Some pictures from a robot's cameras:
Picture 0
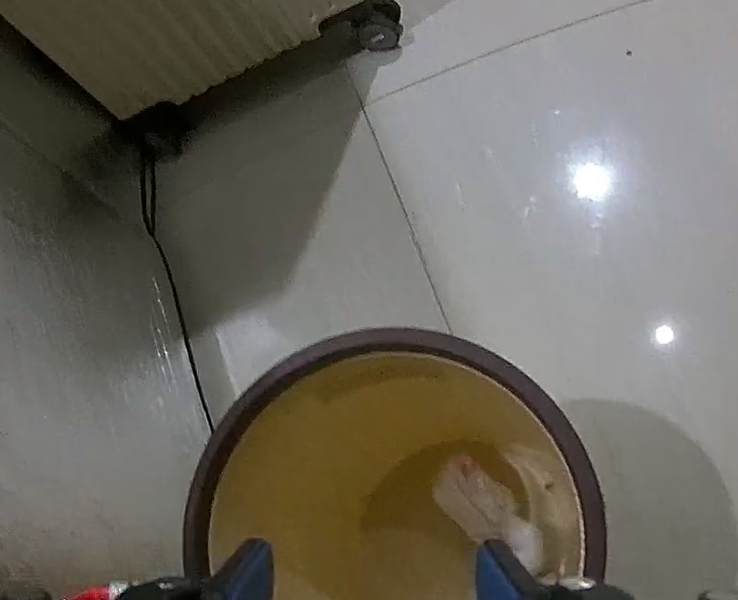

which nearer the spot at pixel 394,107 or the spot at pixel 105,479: spot at pixel 105,479
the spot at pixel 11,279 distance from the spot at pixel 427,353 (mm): 342
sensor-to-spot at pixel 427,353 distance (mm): 382
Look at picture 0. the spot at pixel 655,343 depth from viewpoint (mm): 586
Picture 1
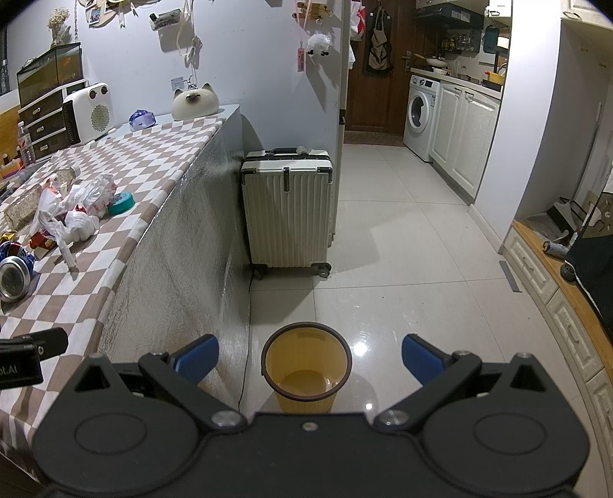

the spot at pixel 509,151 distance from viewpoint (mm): 1291
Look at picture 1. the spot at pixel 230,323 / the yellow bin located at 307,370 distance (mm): 337
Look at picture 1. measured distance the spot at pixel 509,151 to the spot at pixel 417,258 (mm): 896
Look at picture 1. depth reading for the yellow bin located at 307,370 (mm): 968
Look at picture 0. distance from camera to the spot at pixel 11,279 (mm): 490
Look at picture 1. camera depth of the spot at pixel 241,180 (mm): 999
